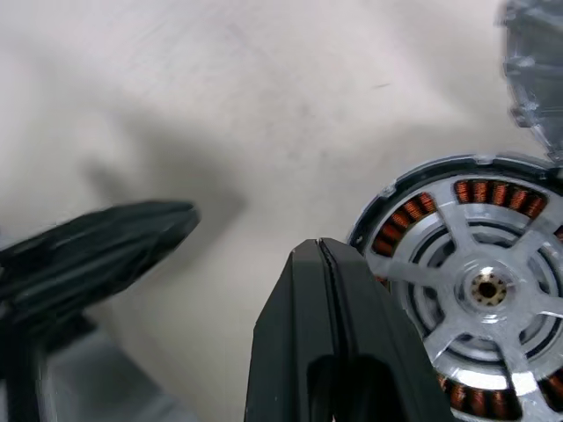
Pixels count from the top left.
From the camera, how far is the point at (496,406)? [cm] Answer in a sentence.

Looking through the camera, the point at (496,406) is about 9.6 centimetres away.

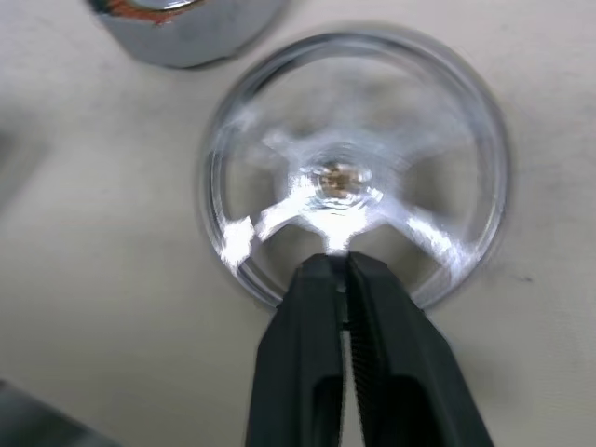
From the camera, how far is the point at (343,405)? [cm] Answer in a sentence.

Looking through the camera, the point at (343,405) is about 6.3 centimetres away.

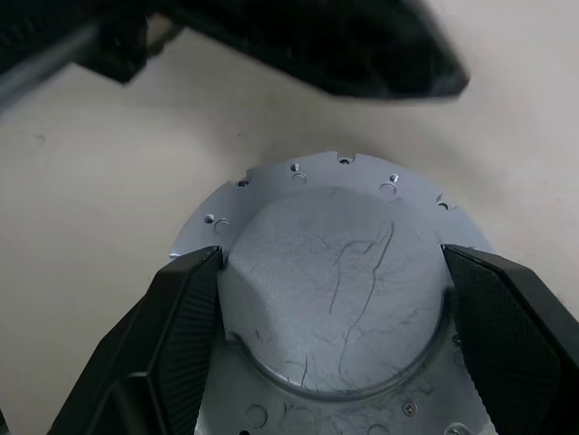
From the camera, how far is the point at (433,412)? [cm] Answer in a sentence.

Looking through the camera, the point at (433,412) is about 8.1 centimetres away.

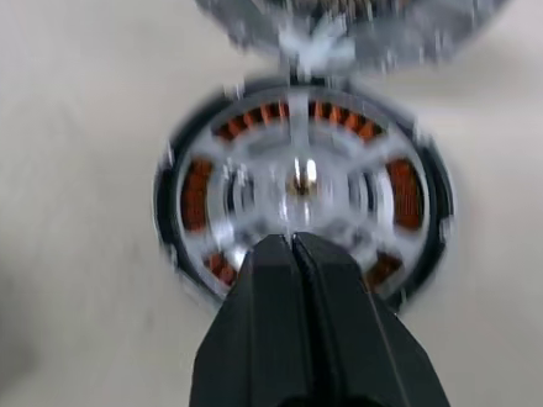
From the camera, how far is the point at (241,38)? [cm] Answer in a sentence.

Looking through the camera, the point at (241,38) is about 16.3 centimetres away.

